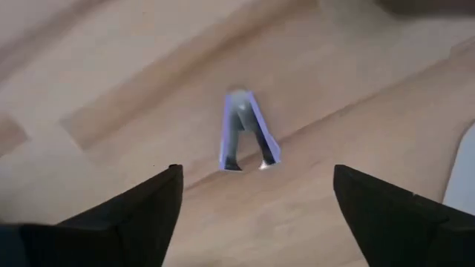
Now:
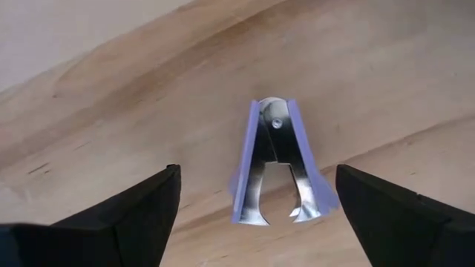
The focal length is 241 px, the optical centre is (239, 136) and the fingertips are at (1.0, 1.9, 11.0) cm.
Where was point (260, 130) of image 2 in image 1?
[232, 111]
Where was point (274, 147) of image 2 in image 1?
[242, 121]
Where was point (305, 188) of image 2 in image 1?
[264, 146]
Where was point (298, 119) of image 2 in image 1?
[254, 103]
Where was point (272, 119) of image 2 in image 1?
[239, 104]
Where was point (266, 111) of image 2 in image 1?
[235, 99]
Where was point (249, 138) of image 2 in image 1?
[226, 116]
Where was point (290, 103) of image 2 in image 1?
[249, 93]
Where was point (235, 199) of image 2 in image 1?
[220, 154]
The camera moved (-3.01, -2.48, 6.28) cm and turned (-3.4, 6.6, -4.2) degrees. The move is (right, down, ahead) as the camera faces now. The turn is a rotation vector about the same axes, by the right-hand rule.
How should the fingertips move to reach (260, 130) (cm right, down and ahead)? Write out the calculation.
In image 1: (232, 111)
Lens distortion: small
With the camera's turn undone = (232, 111) rotated by (3.4, -6.6, 4.2) degrees = (206, 95)
Parallax in x = 206 − 260 = -54 px
Pixels from centre = 206 − 239 = -33 px
Depth = (focal length × move right − pixels from centre × move ahead) ÷ parallax = (241 × (-3.01) − (-33) × 6.28) ÷ (-54) = (-725.41 − (-207.24)) ÷ (-54) = -518.17 ÷ (-54) = 9.6 cm
Right of the camera = (x − centre x) × depth ÷ focal length = (260 − 239) × 9.6 ÷ 241 = 0.8 cm
Down from the camera = (y − centre y) × depth ÷ focal length = (130 − 136) × 9.6 ÷ 241 = -0.2 cm
Offset = (right, down, depth) − fingertips = (0.8, -0.2, 9.6) − (1.0, 1.9, 11.0) = (-0.2, -2.1, -1.4) cm
Between the fingers? no
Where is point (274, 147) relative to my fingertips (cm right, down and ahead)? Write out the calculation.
In image 1: (242, 121)
Lens distortion: small
With the camera's turn undone = (242, 121) rotated by (3.4, -6.6, 4.2) degrees = (216, 106)
Parallax in x = 216 − 274 = -58 px
Pixels from centre = 216 − 239 = -23 px
Depth = (focal length × move right − pixels from centre × move ahead) ÷ parallax = (241 × (-3.01) − (-23) × 6.28) ÷ (-58) = (-725.41 − (-144.44)) ÷ (-58) = -580.97 ÷ (-58) = 10.0 cm
Right of the camera = (x − centre x) × depth ÷ focal length = (274 − 239) × 10.0 ÷ 241 = 1.5 cm
Down from the camera = (y − centre y) × depth ÷ focal length = (147 − 136) × 10.0 ÷ 241 = 0.5 cm
Offset = (right, down, depth) − fingertips = (1.5, 0.5, 10.0) − (1.0, 1.9, 11.0) = (0.5, -1.4, -1.0) cm
Between the fingers? maybe
